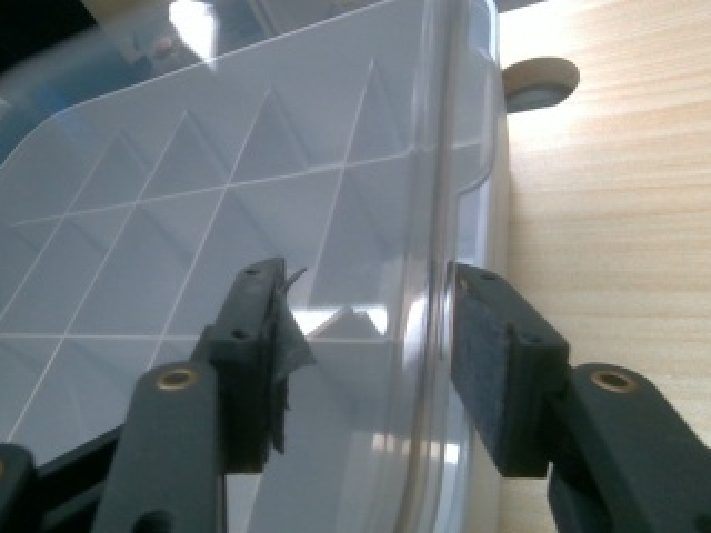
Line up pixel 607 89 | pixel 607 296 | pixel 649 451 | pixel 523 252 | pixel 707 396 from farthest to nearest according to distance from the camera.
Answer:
pixel 607 89
pixel 523 252
pixel 607 296
pixel 707 396
pixel 649 451

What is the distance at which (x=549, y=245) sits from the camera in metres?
0.226

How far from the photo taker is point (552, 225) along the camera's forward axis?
23.2 centimetres

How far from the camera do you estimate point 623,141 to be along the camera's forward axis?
0.811 ft

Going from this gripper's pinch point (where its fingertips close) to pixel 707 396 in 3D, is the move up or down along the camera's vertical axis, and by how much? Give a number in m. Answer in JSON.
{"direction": "down", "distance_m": 0.037}

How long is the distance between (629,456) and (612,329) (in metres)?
0.150

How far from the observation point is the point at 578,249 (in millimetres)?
219

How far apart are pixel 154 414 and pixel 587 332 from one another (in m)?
0.178

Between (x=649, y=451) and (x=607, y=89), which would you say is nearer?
(x=649, y=451)

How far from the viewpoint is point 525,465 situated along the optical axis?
0.265ft

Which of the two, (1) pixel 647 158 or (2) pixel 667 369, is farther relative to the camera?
(1) pixel 647 158

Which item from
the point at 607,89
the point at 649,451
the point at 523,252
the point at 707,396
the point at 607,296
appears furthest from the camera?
the point at 607,89

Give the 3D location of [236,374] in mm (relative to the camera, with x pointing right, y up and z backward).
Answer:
(-18, -17, -73)

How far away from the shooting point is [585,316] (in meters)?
0.199

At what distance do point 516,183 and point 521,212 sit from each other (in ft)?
0.069

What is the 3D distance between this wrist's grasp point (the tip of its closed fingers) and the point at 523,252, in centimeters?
13.9

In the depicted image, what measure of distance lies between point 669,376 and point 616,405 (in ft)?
0.442

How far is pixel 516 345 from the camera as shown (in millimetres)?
77

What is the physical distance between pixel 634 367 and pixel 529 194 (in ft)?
0.326

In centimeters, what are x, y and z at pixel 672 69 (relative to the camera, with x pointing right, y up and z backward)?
(16.6, 10.3, -26.4)

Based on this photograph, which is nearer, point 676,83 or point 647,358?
point 647,358

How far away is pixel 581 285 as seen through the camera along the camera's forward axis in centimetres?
20.8

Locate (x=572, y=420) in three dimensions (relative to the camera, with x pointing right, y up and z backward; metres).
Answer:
(0.030, -0.021, -0.069)

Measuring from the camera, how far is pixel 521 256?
22.7cm

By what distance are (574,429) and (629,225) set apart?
17.9cm

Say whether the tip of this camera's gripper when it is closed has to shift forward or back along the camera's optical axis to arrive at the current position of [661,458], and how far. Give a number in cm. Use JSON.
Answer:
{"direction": "back", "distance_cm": 5.5}

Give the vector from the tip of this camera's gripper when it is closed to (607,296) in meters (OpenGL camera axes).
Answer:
(0.100, -0.006, -0.089)
